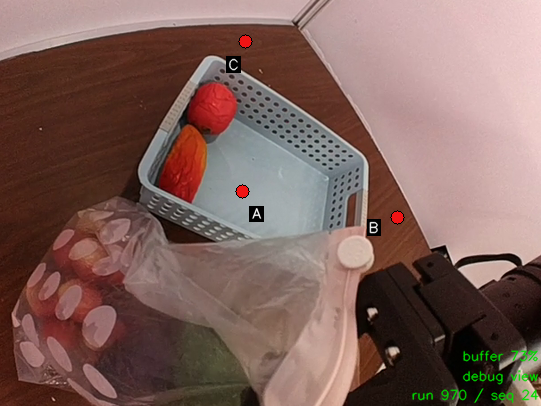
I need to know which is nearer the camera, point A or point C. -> Point A
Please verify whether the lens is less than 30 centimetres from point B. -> No
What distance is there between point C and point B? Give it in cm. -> 48.6 centimetres
